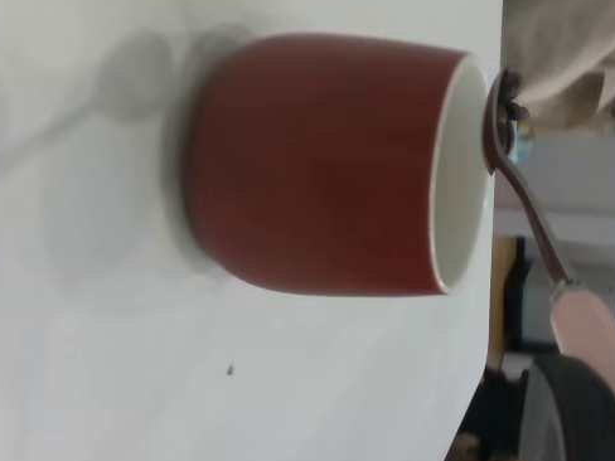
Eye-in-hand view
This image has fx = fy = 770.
How far away from the viewer does point <10, 313> sit?
a: 4.9 in b: 12.9 in c: 7.9 in d: 21.1 in

c

Depth estimate for point <20, 353>, please.
a: 4.1 in b: 16.0 in c: 8.1 in d: 2.1 in

c

At what distance from the camera does point <420, 52> appear?
a: 14.9 in b: 9.6 in

b

Depth estimate for point <606, 417>, please.
a: 3.5 in b: 7.1 in

a

How do point <51, 192> and point <563, 163> compare, which is closer to the camera?
a: point <51, 192> b: point <563, 163>

a

Give me the direct distance from point <81, 221> to point <420, 52>.
a: 2.4 in b: 4.6 in c: 1.3 in

b

How far does the camera sit from point <81, 221>?
a: 15.5 in b: 8.7 in c: 27.6 in d: 4.9 in

b

How far is it from point <10, 313> over to point <606, 417>?
a: 6.2 in b: 28.1 in c: 17.0 in d: 10.3 in

a

